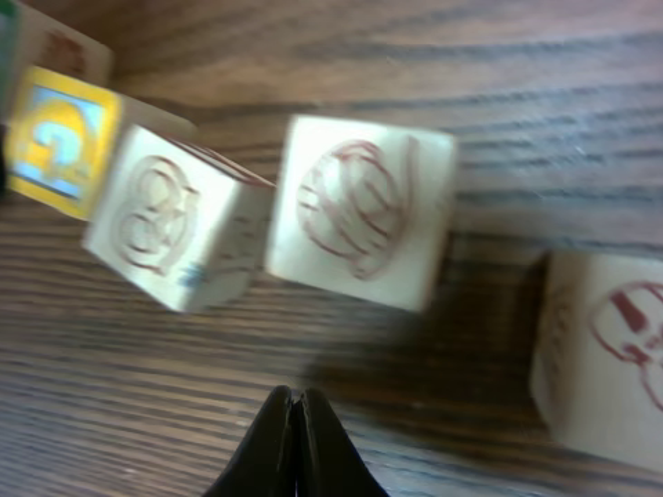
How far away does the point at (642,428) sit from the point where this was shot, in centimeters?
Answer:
Close to 6.7 cm.
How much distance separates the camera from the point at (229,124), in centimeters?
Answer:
I'd estimate 11.8 cm.
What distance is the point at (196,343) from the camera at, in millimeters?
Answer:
Approximately 123 mm.
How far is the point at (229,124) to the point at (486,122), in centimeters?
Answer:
It comes to 6.4 cm.
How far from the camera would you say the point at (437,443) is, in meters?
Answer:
Its depth is about 0.106 m.
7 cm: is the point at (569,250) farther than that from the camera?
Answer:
yep
